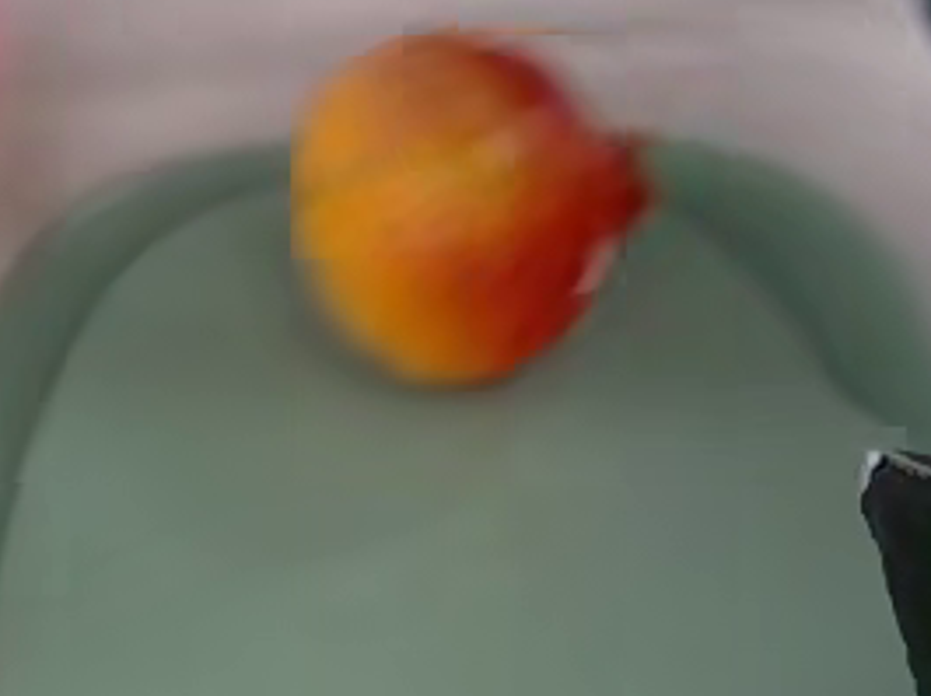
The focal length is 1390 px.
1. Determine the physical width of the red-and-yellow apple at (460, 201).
6.7 cm
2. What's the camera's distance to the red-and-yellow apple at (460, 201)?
25.4 cm
